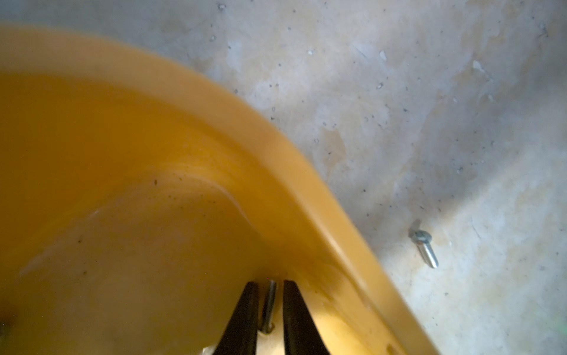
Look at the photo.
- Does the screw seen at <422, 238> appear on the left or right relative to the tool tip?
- My answer: right.
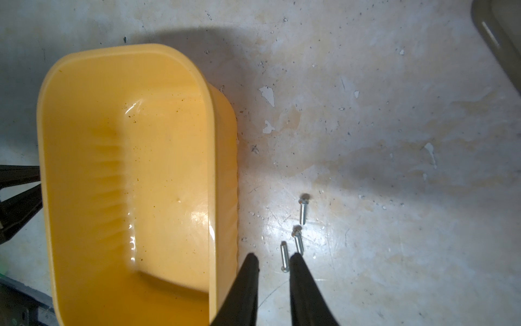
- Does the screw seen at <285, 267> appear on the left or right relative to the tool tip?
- My answer: right.
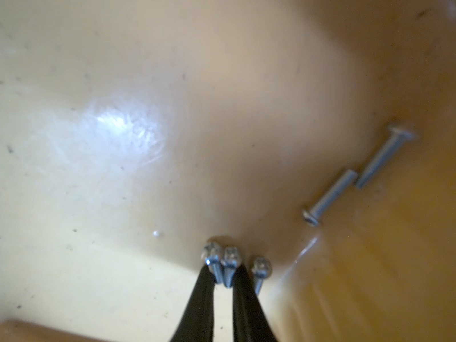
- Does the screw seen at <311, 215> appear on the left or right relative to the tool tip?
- My answer: right.
